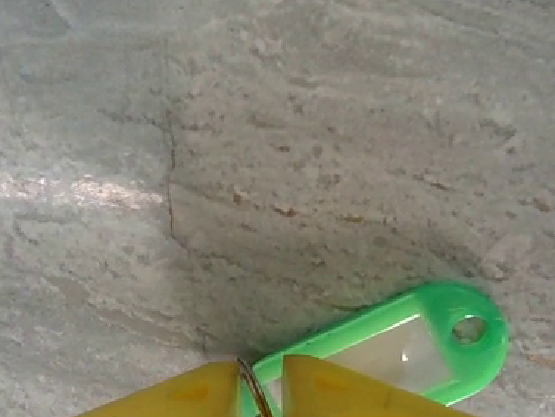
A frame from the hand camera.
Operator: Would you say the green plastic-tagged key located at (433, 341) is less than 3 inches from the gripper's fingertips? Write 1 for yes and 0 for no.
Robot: 1
